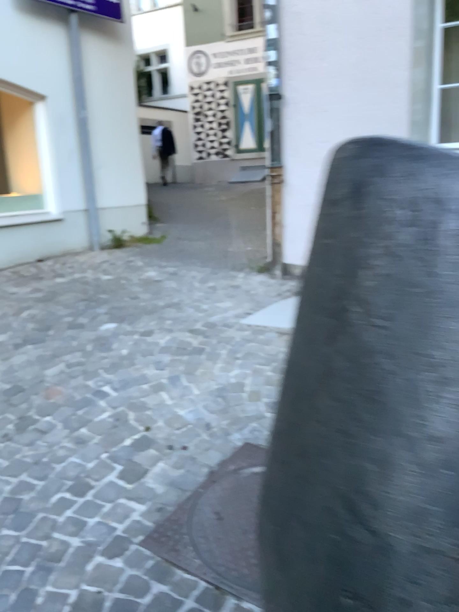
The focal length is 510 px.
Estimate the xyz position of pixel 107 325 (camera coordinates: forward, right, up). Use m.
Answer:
(3.26, -0.77, -0.16)

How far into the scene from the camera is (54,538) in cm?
163

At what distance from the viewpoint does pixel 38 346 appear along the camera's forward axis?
2.99 meters

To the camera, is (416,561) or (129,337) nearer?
(416,561)

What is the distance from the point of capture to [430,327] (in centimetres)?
58

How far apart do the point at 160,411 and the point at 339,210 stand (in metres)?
1.82

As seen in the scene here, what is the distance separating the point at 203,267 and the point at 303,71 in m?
1.82

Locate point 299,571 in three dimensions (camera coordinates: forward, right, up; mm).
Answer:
(696, 95, -369)

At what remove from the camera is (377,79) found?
145 inches

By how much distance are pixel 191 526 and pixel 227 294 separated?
2293 mm

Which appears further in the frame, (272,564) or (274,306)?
(274,306)

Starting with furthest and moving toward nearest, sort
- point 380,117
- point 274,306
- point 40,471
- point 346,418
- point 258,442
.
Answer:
point 380,117 > point 274,306 > point 258,442 > point 40,471 > point 346,418

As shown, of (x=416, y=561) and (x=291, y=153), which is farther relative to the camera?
(x=291, y=153)

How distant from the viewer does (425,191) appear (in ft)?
1.98

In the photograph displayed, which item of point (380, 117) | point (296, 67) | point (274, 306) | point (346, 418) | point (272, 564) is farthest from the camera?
point (296, 67)

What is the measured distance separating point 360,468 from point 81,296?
3508 millimetres

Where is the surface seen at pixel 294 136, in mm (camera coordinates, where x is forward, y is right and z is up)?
(4160, 532, 1321)

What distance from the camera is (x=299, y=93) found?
13.2ft

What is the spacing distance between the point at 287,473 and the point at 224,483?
1.26 meters

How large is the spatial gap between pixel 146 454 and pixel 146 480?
159 millimetres

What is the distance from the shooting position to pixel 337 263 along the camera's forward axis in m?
0.69

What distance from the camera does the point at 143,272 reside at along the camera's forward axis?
455 centimetres

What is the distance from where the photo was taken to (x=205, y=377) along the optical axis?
260 cm
